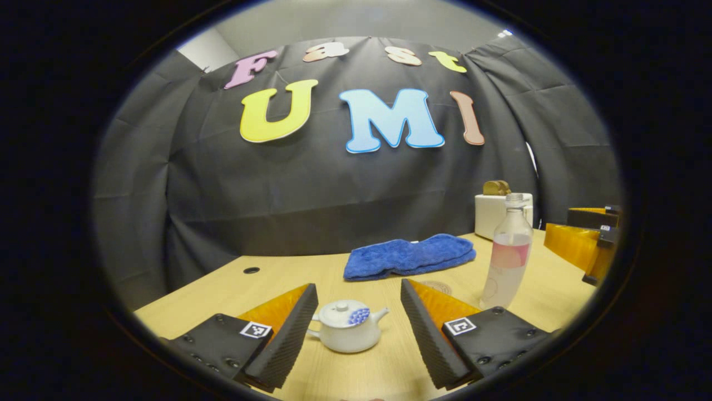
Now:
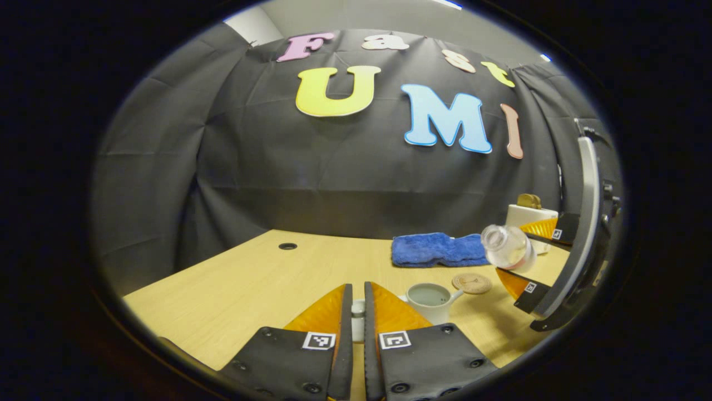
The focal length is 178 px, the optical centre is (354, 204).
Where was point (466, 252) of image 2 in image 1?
[423, 257]
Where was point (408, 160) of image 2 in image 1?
[354, 170]
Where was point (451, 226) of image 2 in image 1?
[413, 229]
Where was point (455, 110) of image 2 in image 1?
[398, 108]
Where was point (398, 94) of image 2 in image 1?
[338, 103]
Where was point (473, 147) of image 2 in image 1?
[422, 143]
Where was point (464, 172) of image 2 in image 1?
[418, 171]
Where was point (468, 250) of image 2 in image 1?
[425, 256]
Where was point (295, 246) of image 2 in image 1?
[257, 269]
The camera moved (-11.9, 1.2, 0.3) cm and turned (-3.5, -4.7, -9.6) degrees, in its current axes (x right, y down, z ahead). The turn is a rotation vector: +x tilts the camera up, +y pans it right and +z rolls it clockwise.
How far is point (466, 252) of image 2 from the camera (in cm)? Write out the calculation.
Match in image 1: (423, 257)
Lens distortion: too large to triangulate
Estimated depth ≈ 39.4 cm
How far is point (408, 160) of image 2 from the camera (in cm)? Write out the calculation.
Match in image 1: (354, 170)
Lens distortion: too large to triangulate
Estimated depth ≈ 58.3 cm
